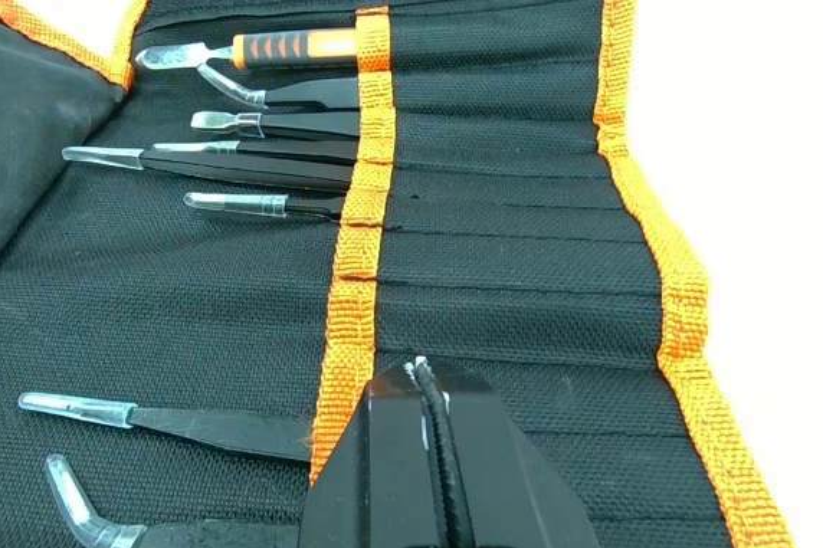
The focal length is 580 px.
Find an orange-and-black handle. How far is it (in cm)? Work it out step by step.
Location: (320, 46)
Edges: (233, 51), (354, 46)
Size in the image = √((354 - 233)² + (51 - 46)²) = 121 px
Physical size ≈ 3.8 cm
Distance = focal length · physical size / size in the image = 580 · 3.8 / 121 = 18.2 cm
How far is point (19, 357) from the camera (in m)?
0.119
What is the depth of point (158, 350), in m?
0.118
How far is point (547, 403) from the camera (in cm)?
10.6
